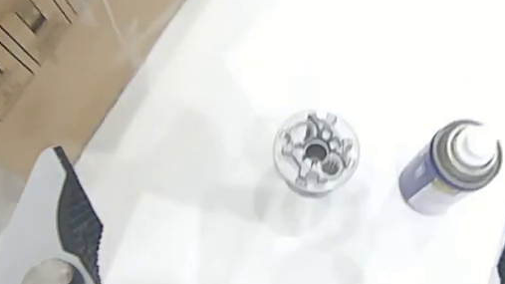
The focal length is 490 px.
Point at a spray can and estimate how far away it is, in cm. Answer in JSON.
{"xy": [460, 158], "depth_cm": 28.8}
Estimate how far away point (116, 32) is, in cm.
34.8
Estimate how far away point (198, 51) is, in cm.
41.3
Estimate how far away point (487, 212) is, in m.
0.38
